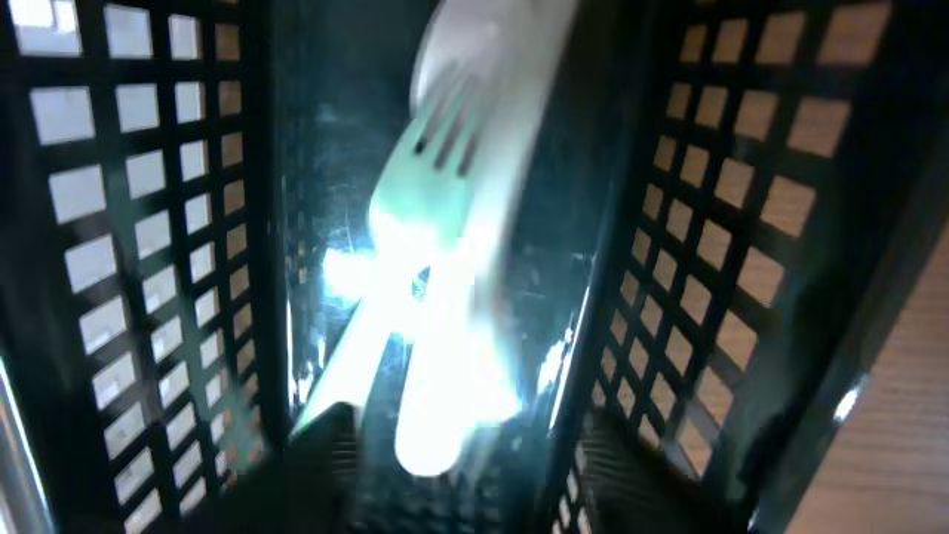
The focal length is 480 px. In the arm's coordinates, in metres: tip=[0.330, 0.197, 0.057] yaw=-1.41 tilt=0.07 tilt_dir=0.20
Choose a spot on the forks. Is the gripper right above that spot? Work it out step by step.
Forks: pixel (444, 282)
Spot straight below the gripper: (471, 326)
Error right in the picture ≈ -0.007 m
Error up in the picture ≈ 0.017 m
Picture right, in the arm's axes = (cos(yaw), sin(yaw)) = (cos(-1.41), sin(-1.41)) = (0.160, -0.987)
Picture up, in the arm's axes = (-sin(yaw), cos(yaw)) = (0.987, 0.160)
Move = error right * picture right + error up * picture up = -0.007 * (0.160, -0.987) + 0.017 * (0.987, 0.160) = (0.016, 0.010) m
New position = tip + move = (0.330, 0.197) + (0.016, 0.010) = (0.346, 0.207) m
Length of the move = sqrt(0.016^2 + 0.010^2) = 0.019 m
Lined up (within 0.02 m)? 0.019 < 0.02, so yes
